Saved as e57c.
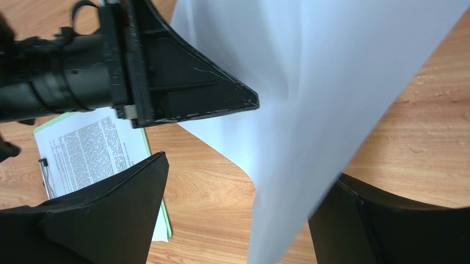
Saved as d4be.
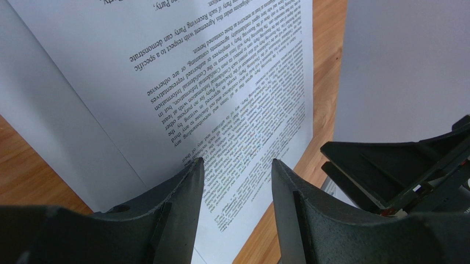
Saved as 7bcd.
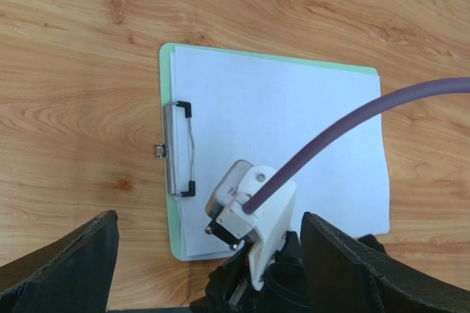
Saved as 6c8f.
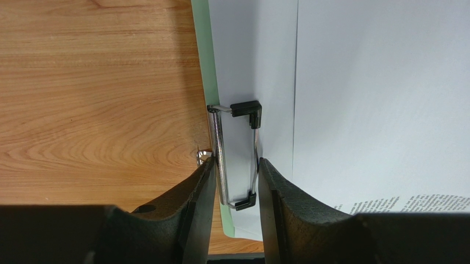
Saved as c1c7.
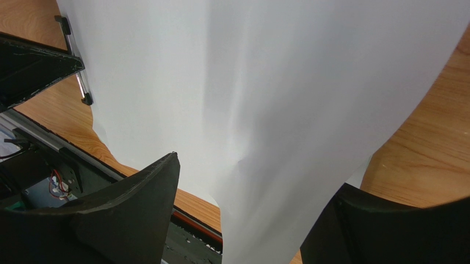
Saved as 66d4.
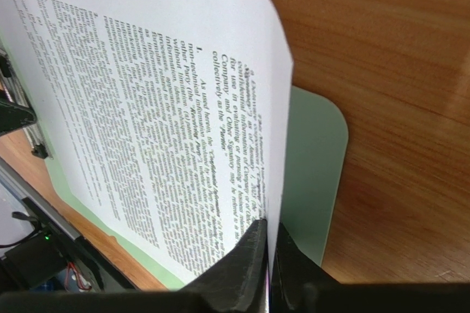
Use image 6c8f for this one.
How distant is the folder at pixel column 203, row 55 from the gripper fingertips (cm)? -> about 7.0 centimeters
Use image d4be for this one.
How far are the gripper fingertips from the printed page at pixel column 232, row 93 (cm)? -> about 4.7 centimeters
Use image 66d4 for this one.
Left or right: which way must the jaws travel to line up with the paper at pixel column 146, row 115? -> left
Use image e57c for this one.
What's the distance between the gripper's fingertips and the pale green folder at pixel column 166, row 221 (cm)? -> about 20.9 centimeters
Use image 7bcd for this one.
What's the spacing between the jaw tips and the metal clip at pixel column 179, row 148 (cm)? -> about 24.6 centimeters
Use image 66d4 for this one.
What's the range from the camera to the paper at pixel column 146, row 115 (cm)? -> about 17.9 centimeters
